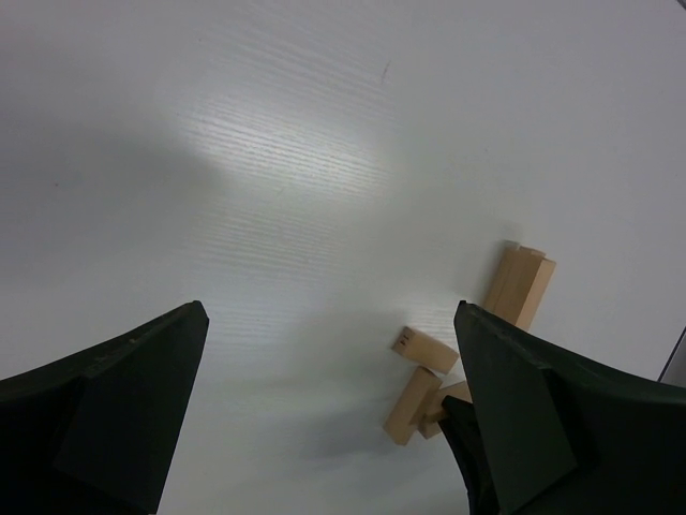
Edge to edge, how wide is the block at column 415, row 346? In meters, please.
0.028 m
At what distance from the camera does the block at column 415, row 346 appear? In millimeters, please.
383 mm
